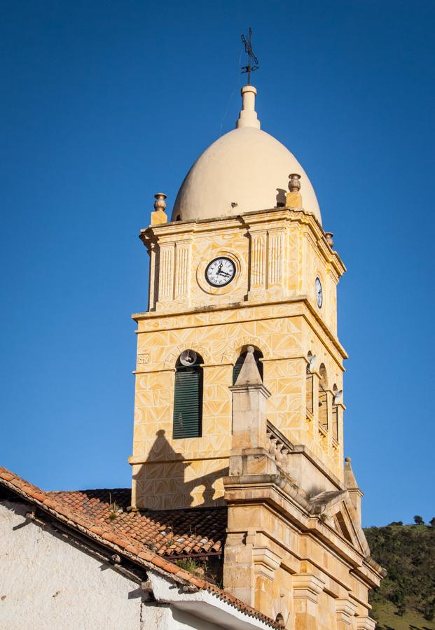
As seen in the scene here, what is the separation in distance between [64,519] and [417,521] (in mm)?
51909

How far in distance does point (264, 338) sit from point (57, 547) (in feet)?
40.4

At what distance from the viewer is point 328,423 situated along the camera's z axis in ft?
106

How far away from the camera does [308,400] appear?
31047mm

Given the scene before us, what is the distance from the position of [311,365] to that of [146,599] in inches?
540

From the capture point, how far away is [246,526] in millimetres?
24297

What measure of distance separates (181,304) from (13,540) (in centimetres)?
1279

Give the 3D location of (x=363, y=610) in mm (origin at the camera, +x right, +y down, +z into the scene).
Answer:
(3722, 7561, 31484)

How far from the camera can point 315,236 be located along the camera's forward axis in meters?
32.6

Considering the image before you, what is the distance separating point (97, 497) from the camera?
99.2 feet

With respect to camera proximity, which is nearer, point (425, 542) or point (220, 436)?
point (220, 436)

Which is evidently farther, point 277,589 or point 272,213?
point 272,213

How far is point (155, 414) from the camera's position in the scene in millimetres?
30938

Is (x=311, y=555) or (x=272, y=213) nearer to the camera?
(x=311, y=555)

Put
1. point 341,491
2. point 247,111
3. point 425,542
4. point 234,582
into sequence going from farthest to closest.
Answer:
point 425,542
point 247,111
point 341,491
point 234,582

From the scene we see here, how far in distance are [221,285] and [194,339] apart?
1600mm

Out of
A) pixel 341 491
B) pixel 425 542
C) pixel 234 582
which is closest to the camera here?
pixel 234 582

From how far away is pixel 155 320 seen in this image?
105 ft

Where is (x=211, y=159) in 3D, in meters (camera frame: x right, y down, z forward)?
(-0.17, -4.26, 33.66)

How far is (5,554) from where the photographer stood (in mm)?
19891

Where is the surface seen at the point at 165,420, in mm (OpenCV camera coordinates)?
(-1295, 2633, 30781)

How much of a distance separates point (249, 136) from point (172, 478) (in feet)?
32.8

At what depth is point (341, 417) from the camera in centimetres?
3369
